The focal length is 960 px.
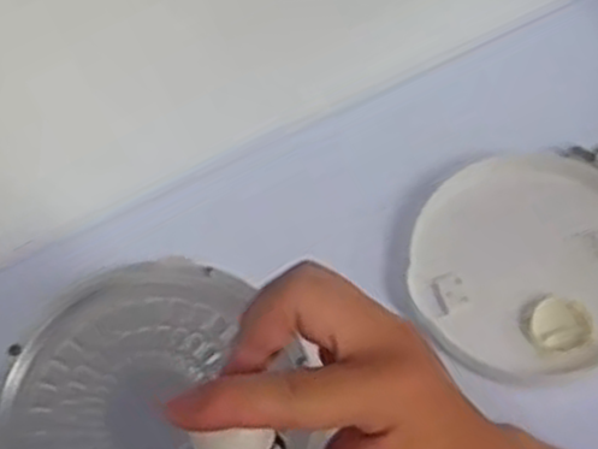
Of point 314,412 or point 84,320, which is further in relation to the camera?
point 84,320

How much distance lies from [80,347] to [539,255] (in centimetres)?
40.5

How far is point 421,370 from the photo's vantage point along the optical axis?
365 mm

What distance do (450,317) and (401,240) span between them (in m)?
0.078

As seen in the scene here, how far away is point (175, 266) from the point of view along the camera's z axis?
58.7cm

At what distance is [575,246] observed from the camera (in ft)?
2.640

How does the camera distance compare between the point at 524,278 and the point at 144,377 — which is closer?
the point at 144,377

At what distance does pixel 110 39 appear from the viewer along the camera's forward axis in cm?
77.4

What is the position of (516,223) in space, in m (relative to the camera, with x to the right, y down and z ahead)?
(0.186, -0.001, 0.812)

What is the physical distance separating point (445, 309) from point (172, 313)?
0.273 metres

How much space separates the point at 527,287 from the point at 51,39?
43.6cm

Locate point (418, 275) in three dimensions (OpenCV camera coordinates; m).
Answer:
(0.099, 0.042, 0.790)

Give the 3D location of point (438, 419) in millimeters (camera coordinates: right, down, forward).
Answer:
(53, 74, 360)

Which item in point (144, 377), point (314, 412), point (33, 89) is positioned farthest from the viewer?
point (33, 89)

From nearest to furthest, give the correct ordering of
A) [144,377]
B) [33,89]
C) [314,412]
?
[314,412] → [144,377] → [33,89]

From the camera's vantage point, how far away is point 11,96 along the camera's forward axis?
77.3cm

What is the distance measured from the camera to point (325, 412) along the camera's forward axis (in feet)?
1.113

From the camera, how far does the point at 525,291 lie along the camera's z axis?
78.9 centimetres

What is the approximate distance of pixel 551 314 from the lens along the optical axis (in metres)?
0.760

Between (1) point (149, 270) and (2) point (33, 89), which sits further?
(2) point (33, 89)

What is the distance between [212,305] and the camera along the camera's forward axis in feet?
1.929

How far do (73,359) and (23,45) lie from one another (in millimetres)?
302

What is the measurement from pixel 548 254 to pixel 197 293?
1.135 feet
